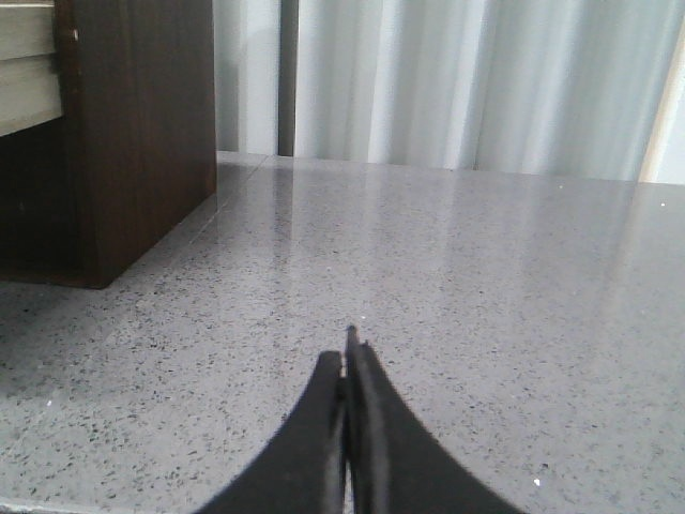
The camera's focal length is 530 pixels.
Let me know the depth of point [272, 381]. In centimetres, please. That's 28 centimetres.
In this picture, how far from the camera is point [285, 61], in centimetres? It's about 73 centimetres away.
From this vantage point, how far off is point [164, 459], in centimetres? 22 centimetres or so.
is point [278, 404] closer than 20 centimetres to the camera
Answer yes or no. no
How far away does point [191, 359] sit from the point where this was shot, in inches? Maybe 11 inches.
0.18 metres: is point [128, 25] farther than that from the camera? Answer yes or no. yes
